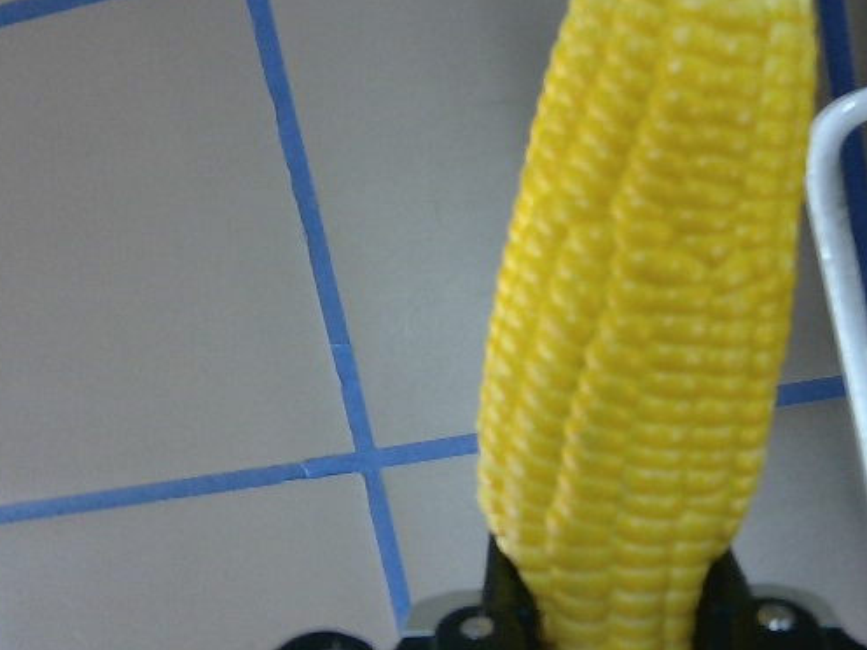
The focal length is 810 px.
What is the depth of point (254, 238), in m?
0.380
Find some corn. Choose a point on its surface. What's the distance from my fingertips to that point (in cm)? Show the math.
Where the fingertips would meet: pixel (600, 554), depth ≈ 16.0 cm
Corn: pixel (640, 322), depth ≈ 11.5 cm
Forward = object depth - fingertip depth = 11.5 - 16.0 = -4.5 cm
Right of the fingertips ≈ 0.2 cm
Down from the fingertips ≈ -4.9 cm
Straight-line distance = sqrt(forward^2 + right^2 + down^2) = sqrt((-4.5)^2 + 0.2^2 + (-4.9)^2) = 6.7 cm
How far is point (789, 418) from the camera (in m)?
0.370
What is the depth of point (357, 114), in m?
0.365
